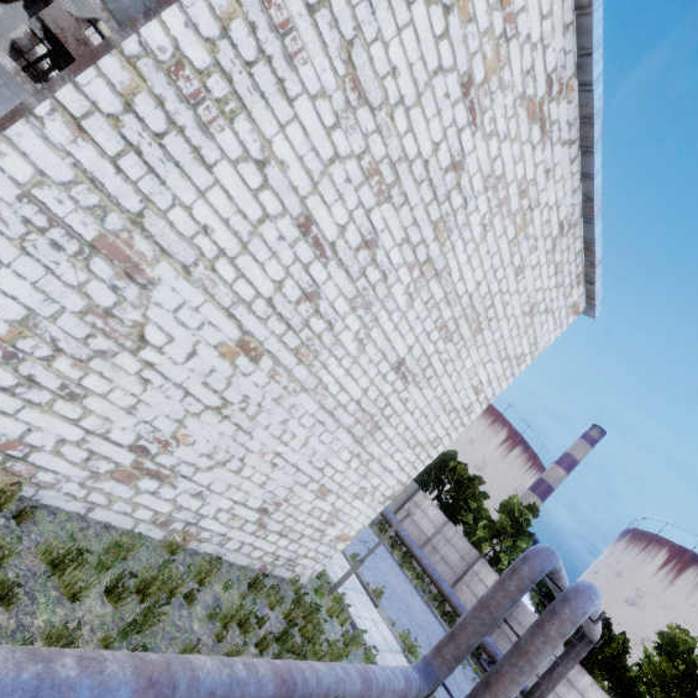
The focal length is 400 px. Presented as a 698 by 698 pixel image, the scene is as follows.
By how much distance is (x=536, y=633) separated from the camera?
8.33 m

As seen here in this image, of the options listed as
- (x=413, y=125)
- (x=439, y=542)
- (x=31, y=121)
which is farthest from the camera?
(x=439, y=542)

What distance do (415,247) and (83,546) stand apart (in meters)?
6.81

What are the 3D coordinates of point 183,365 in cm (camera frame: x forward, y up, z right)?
(566, -23, -237)

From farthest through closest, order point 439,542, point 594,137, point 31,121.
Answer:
point 439,542, point 594,137, point 31,121

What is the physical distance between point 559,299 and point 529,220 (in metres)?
3.17

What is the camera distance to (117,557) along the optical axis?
5502mm

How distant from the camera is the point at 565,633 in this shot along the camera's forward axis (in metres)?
8.19

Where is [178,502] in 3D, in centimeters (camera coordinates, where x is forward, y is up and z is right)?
(683, -263, -293)

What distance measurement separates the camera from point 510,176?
734 centimetres

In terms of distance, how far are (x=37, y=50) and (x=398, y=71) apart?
125ft

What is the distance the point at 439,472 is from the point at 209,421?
27167 mm

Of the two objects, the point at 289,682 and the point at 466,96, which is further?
the point at 466,96

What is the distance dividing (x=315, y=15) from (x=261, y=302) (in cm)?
352

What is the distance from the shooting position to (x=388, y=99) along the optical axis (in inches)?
213

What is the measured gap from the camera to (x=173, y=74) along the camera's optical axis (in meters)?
4.06

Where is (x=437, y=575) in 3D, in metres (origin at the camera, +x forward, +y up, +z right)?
(22.25, -12.67, 4.99)

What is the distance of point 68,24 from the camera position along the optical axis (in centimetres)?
436

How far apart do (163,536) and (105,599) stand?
1824 millimetres

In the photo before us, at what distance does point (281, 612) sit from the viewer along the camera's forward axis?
8.48 m

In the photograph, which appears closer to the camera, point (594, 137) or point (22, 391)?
point (22, 391)

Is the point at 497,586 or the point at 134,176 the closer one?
the point at 134,176

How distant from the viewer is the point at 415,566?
25.7 m
